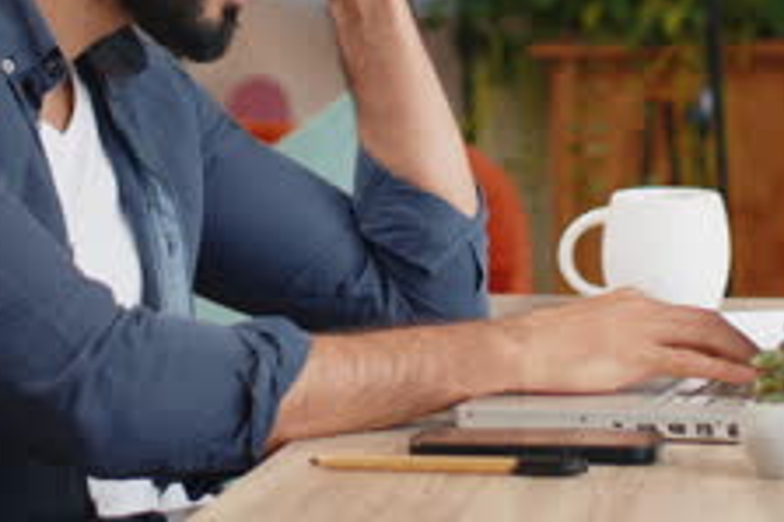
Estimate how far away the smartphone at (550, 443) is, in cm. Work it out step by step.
Opposite edges: (410, 438), (661, 448)
Actual size across the view ≈ 16.0 cm
Apparent size = √((661 − 410)² + (448 − 438)²) = 251 px
Focal length ≈ 3680 px
Depth = focal length × actual size ÷ apparent size = 3680 × 16.0 ÷ 251 = 234.6 cm
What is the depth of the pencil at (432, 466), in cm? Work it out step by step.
Opposite edges: (311, 461), (587, 468)
Actual size across the view ≈ 17.5 cm
Apparent size = √((587 − 311)² + (468 − 461)²) = 276 px
Depth = focal length × actual size ÷ apparent size = 3680 × 17.5 ÷ 276 = 233.3 cm
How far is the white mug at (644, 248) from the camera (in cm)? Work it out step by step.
Opposite edges: (556, 250), (731, 250)
Actual size across the view ≈ 13.3 cm
Apparent size = 731 − 556 = 175 px
Depth = focal length × actual size ÷ apparent size = 3680 × 13.3 ÷ 175 = 279.7 cm
